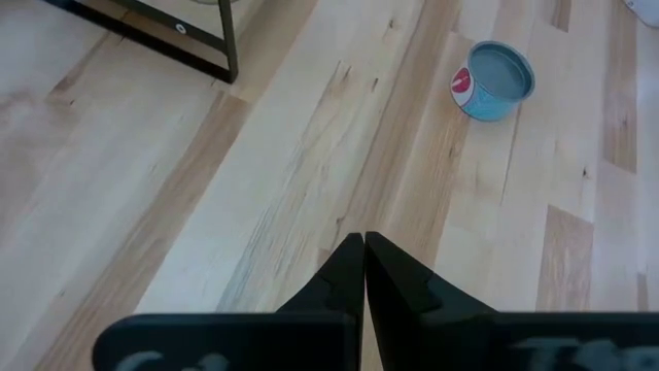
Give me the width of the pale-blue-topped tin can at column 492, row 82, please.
around 73mm
